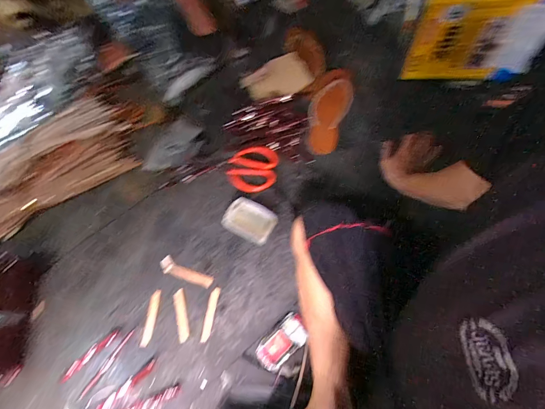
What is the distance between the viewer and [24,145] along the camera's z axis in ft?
2.525

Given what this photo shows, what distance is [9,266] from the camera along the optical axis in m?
0.655

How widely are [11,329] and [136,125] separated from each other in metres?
0.557

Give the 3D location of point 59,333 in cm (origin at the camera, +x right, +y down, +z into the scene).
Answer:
(-45.6, 27.6, 62.6)

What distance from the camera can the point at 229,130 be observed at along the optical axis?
0.777 meters

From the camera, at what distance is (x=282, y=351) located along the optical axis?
1.973ft

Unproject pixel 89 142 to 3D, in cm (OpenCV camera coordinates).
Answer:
(-49.9, -17.0, 79.6)

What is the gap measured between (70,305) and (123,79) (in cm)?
63.1

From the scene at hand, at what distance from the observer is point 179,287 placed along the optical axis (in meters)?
0.640

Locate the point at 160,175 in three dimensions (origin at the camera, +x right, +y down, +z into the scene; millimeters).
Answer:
(-286, -73, 743)

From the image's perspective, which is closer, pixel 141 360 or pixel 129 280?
pixel 141 360

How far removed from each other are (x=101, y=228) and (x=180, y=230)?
20.3 cm

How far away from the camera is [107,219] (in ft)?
2.354

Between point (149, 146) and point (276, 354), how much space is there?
61.2cm

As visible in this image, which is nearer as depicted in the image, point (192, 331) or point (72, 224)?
point (192, 331)

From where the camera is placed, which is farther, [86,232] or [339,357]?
[86,232]

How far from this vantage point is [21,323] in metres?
0.629

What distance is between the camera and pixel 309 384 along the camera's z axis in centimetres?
57.7

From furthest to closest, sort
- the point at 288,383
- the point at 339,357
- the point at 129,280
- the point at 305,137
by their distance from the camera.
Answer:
1. the point at 305,137
2. the point at 129,280
3. the point at 288,383
4. the point at 339,357

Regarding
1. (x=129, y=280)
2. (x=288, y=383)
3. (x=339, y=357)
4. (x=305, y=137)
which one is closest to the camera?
(x=339, y=357)

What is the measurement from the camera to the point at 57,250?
69.1 cm

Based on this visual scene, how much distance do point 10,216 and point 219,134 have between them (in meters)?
0.562

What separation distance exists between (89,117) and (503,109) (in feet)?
3.529
